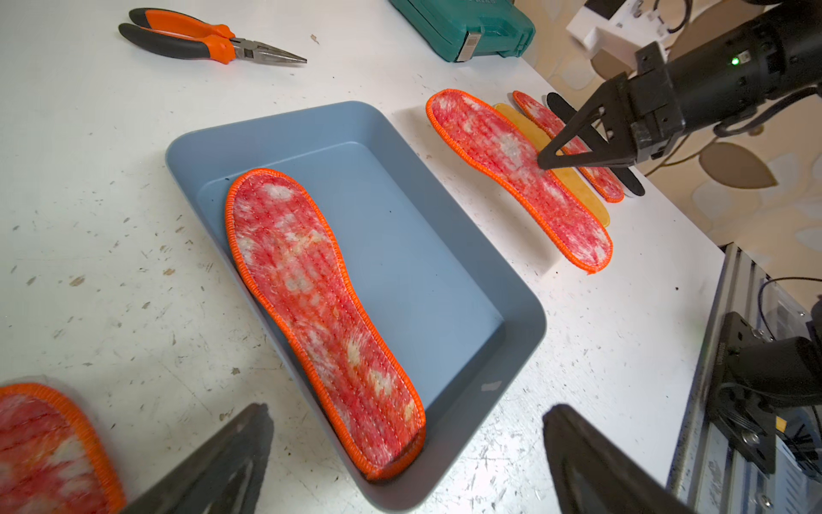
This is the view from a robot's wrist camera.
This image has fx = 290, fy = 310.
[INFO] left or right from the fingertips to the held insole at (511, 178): right
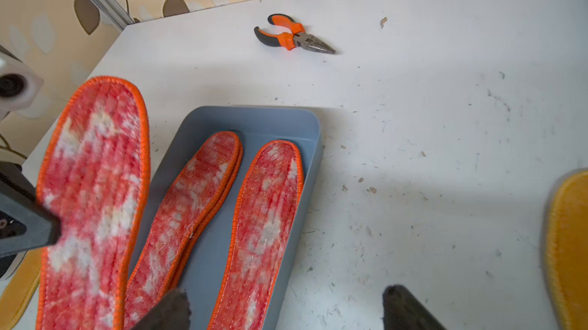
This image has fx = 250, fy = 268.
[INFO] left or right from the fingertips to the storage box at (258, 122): left
